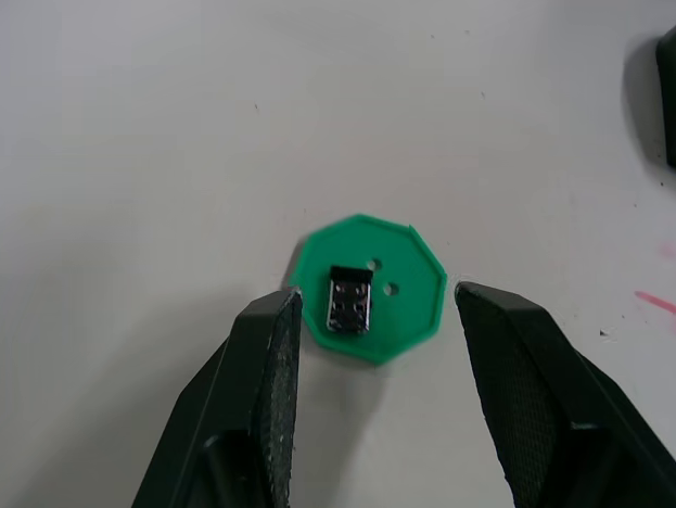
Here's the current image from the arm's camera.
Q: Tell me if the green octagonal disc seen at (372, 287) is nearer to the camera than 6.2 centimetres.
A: Nope.
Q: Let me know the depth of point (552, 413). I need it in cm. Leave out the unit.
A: 6.0
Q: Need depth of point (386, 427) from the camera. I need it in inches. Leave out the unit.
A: 4.3
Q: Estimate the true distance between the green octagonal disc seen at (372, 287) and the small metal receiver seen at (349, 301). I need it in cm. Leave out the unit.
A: 0.9
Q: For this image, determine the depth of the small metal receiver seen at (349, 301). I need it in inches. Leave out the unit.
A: 4.8
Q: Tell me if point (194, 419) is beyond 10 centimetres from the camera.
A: Nope.
